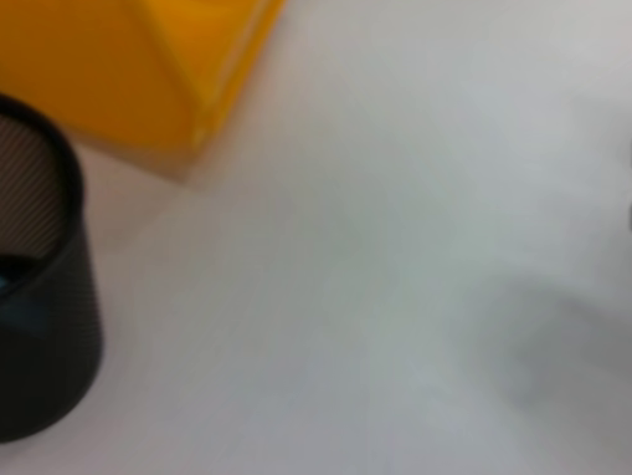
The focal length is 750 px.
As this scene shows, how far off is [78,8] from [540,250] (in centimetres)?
24.0

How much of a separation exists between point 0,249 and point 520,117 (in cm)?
28.5

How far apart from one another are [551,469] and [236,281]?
0.156 metres

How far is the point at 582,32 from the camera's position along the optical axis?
0.488 m

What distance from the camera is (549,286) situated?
14.49 inches

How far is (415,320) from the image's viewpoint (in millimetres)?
344

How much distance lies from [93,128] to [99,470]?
157 mm

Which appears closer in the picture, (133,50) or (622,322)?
(133,50)

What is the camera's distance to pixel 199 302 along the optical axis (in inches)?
12.99

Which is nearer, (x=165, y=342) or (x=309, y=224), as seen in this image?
(x=165, y=342)

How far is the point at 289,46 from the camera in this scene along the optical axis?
1.421 ft

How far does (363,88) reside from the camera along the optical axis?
42.4 centimetres

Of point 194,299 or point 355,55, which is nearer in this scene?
point 194,299

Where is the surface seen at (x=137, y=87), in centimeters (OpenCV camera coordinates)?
(-7.4, -6.2, 31.8)

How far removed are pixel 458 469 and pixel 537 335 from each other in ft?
0.261

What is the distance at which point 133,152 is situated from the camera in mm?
370

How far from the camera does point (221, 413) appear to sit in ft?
0.995

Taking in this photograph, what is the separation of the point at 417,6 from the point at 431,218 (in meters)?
0.162

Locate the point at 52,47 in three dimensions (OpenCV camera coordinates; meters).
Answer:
(-0.108, -0.078, 0.315)

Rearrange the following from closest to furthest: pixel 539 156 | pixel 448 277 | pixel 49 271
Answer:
pixel 49 271 → pixel 448 277 → pixel 539 156

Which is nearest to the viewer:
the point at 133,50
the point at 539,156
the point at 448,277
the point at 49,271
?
the point at 49,271

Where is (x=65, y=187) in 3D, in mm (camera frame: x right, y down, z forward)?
(-79, -16, 241)

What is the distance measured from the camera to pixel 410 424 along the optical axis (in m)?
0.315
